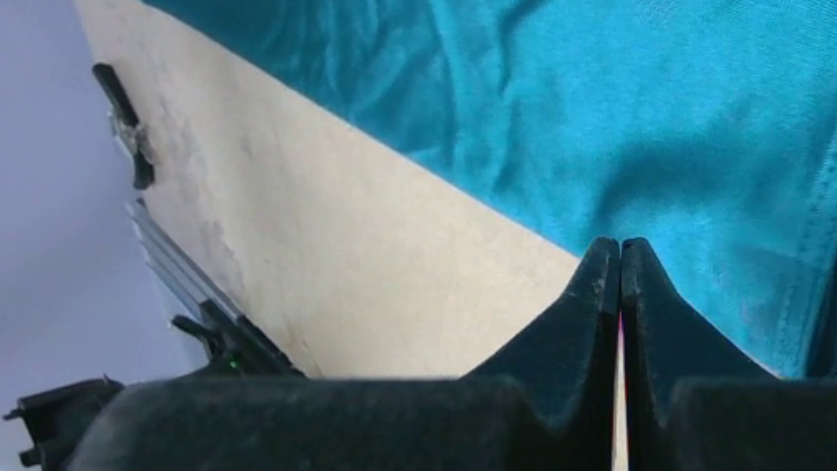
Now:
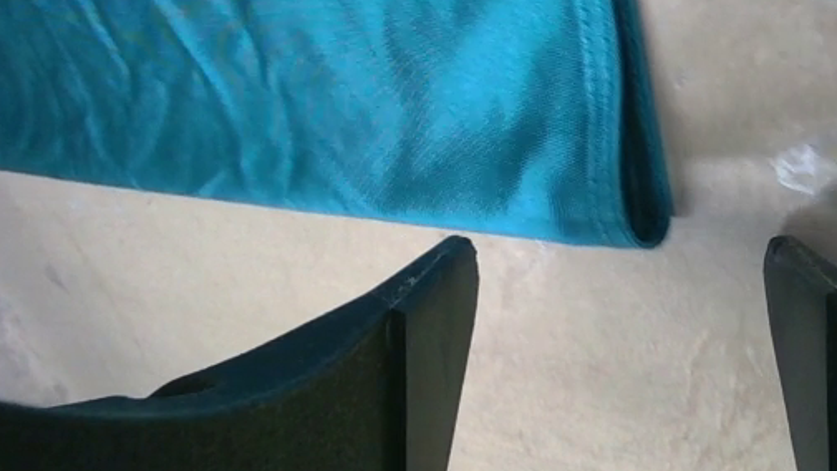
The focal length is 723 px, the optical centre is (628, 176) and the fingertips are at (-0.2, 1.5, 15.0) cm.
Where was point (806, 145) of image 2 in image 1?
out of view
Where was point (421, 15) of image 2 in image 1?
[673, 106]
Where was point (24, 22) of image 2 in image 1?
out of view
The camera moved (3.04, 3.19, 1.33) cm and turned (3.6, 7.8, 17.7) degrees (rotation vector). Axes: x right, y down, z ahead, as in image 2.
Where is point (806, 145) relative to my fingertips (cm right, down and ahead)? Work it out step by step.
Match in image 1: out of view, so can't triangulate
Depth ≈ 13.7 cm
Right of the camera = (x − centre x) × depth / focal length = (806 − 628) × 13.7 / 723 = 3.4 cm
Down from the camera = (y − centre y) × depth / focal length = (145 − 176) × 13.7 / 723 = -0.6 cm
Offset = (right, down, depth) − fingertips = (3.4, -0.6, 13.7) − (-0.2, 1.5, 15.0) = (3.6, -2.1, -1.3) cm
Between the fingers? no
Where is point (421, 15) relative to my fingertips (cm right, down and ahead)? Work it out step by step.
Match in image 1: (673, 106)
Lens distortion: small
Without the rotation = (673, 106) rotated by (-3.6, -7.8, -17.7) degrees = (560, 156)
Disparity in y = 156 − 15 = 141 px
Pixels from centre = 156 − 176 = -20 px
Depth = (focal length × move down − pixels from centre × move ahead) / disparity = (723 × 3.19 − (-20) × 1.33) / 141 = (2306.37 − (-26.6)) / 141 = 2332.97 / 141 = 16.5 cm
Right of the camera = (x − centre x) × depth / focal length = (421 − 628) × 16.5 / 723 = -4.7 cm
Down from the camera = (y − centre y) × depth / focal length = (15 − 176) × 16.5 / 723 = -3.7 cm
Offset = (right, down, depth) − fingertips = (-4.7, -3.7, 16.5) − (-0.2, 1.5, 15.0) = (-4.5, -5.2, 1.5) cm
Between the fingers? no
